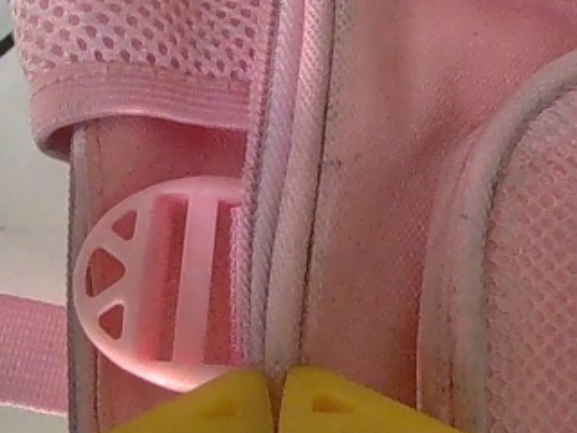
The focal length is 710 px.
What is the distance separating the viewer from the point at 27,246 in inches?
7.61

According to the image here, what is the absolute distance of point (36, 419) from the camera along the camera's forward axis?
192 mm

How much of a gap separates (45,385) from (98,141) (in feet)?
0.29

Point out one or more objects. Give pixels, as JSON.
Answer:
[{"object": "round pink plastic buckle", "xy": [154, 280]}]

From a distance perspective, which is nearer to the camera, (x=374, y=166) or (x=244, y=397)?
(x=244, y=397)

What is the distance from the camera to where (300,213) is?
0.10m

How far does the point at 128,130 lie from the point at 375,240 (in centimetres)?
4.5

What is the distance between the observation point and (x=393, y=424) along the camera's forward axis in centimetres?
7.6

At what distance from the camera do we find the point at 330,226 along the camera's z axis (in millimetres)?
107

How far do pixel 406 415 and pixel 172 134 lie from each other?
64mm

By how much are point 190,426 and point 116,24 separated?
0.07m

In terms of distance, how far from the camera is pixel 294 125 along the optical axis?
0.10 m

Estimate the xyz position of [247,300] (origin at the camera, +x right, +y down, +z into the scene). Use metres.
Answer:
(-0.006, 0.011, 0.099)

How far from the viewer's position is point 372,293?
11.8 centimetres

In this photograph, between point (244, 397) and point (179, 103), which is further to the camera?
point (179, 103)

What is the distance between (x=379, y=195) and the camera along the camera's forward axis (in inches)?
4.61

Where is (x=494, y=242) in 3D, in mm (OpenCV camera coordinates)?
(33, 4, 118)
